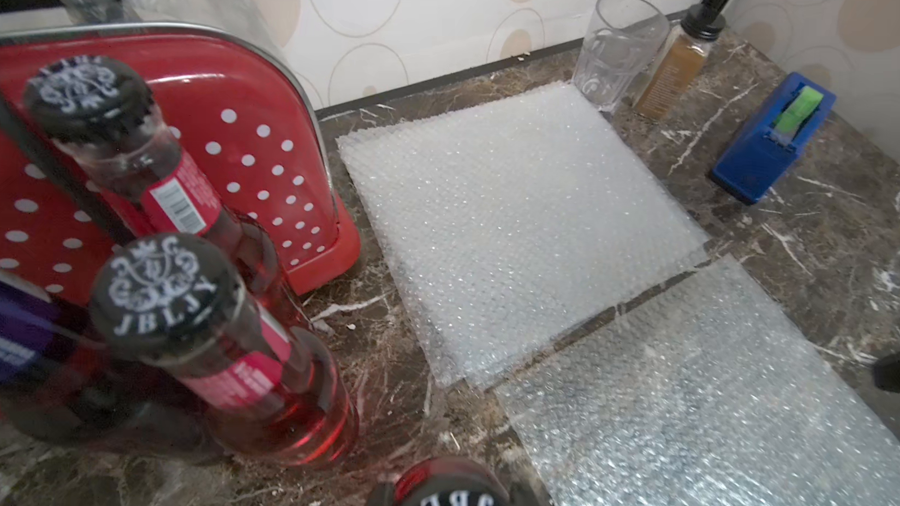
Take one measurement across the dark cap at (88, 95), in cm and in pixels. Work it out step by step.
Actual size ≈ 2.5 cm
Edge pixels: (88, 55), (88, 142)
Size in the image = 142 − 55 = 87 px
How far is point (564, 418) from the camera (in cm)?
29.4
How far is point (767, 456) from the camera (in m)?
0.304
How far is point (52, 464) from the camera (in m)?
0.237
